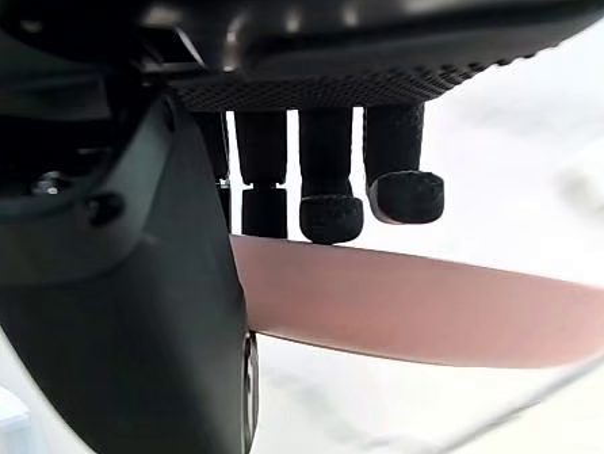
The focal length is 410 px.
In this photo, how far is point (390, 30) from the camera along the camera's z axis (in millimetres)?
53

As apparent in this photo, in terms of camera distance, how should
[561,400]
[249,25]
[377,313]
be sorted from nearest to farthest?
1. [249,25]
2. [377,313]
3. [561,400]

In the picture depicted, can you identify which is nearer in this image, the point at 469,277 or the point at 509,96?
the point at 469,277

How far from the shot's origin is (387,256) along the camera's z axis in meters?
0.10

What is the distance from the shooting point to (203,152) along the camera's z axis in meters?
0.07

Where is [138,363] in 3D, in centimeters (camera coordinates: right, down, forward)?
(-2.2, 1.9, 5.5)

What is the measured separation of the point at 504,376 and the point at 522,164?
0.951ft

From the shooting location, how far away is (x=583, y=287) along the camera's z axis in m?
0.11

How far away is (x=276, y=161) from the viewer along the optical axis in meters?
0.14

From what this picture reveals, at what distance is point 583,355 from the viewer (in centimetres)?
11.2

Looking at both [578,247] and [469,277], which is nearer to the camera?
[469,277]

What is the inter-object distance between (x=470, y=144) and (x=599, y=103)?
201 millimetres

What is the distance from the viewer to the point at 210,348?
64 millimetres

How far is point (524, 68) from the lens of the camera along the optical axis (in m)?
0.65

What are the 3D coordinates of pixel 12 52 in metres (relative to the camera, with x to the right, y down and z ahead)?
(-0.034, -0.021, 0.047)

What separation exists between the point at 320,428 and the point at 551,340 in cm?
42.4

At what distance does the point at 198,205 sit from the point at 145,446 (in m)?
0.04

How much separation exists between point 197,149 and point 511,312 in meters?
0.09

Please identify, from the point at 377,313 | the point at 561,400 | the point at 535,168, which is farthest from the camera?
the point at 535,168

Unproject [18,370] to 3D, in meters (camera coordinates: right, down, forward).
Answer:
(-0.370, 0.187, 0.528)

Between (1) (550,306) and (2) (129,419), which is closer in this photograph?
(2) (129,419)

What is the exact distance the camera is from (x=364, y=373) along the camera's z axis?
49.8cm

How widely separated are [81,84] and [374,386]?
0.50m
